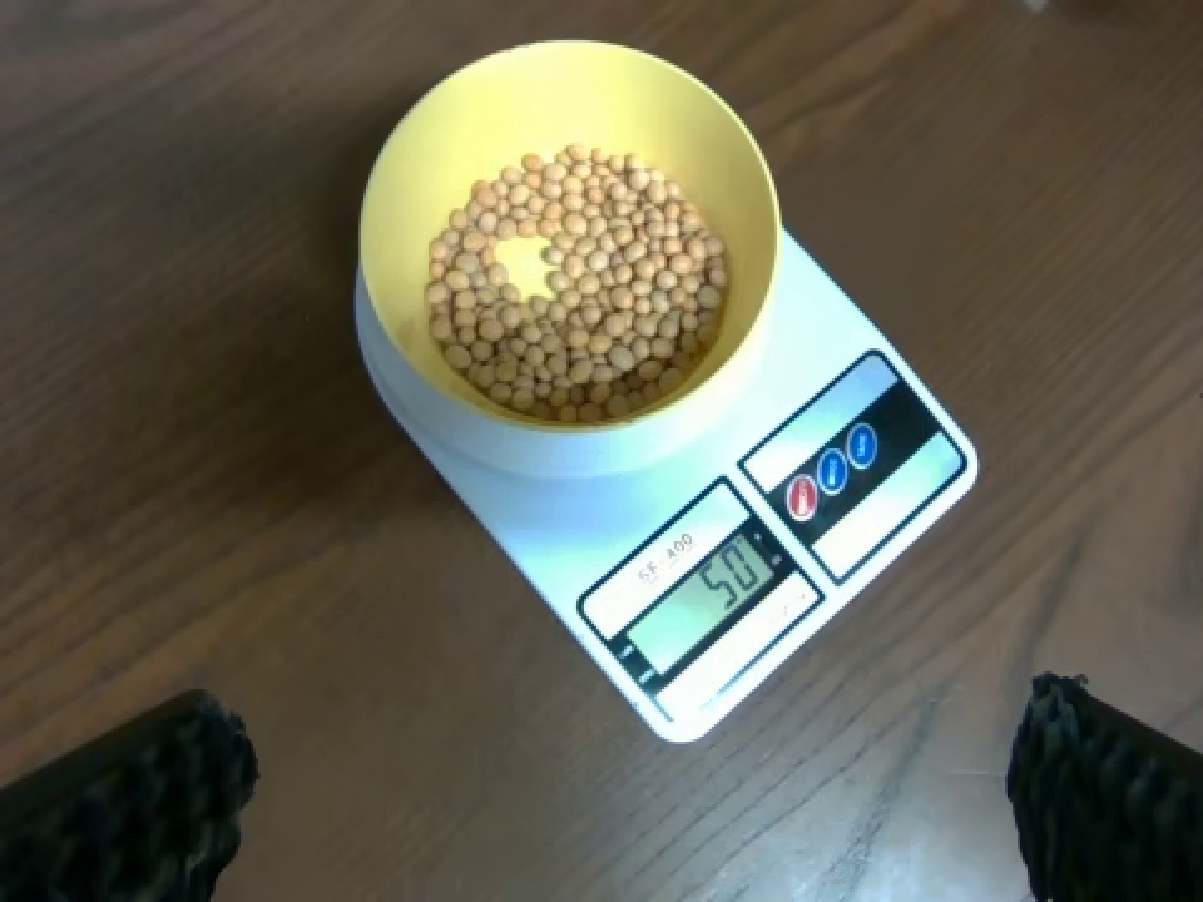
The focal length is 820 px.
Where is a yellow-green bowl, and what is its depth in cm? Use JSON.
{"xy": [555, 96], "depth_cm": 25.5}
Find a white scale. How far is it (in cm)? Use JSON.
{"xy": [697, 554], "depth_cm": 27.6}
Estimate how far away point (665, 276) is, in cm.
26.1
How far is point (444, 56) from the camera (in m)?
0.33
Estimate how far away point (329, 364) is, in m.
0.30
